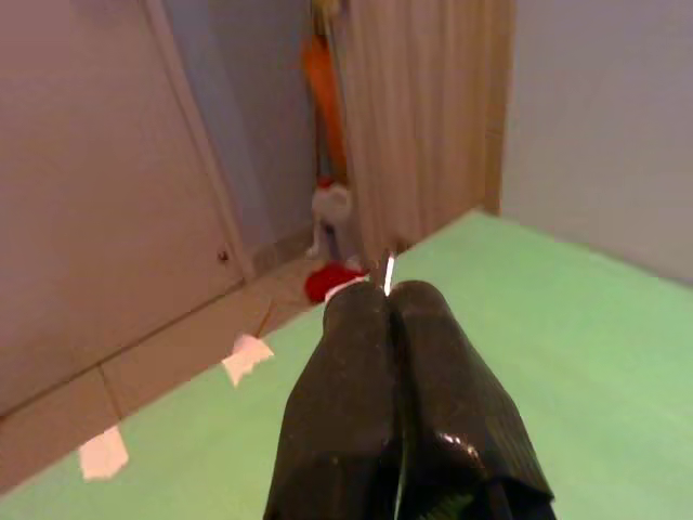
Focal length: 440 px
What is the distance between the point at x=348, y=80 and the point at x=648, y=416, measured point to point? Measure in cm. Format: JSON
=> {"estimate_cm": 81.1}
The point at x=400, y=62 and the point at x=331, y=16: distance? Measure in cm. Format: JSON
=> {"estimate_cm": 18.4}
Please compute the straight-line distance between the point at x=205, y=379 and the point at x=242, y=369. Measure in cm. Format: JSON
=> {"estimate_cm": 3.6}
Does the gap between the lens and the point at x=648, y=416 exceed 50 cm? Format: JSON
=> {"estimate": false}
